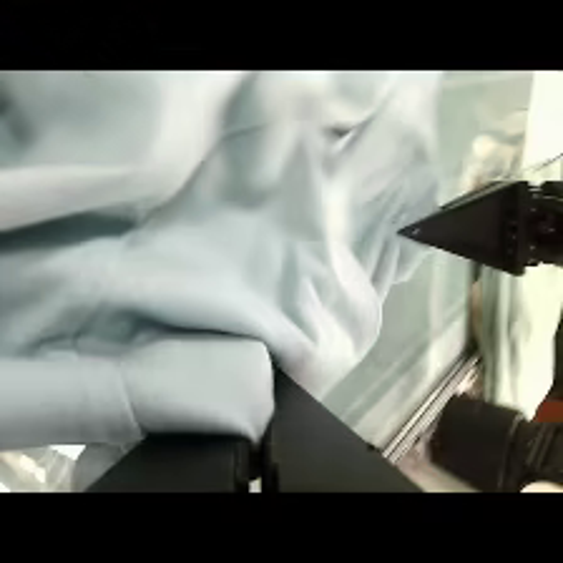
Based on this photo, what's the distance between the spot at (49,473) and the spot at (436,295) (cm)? Just about 44.8 cm.
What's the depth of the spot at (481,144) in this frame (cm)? Somewhere near 62.9 cm.
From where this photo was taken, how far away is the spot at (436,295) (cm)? Roughly 60.0 cm.
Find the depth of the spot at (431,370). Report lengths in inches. The depth is 24.9 in.
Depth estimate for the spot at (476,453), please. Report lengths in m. That's 0.585 m.
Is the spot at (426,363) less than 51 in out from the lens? yes
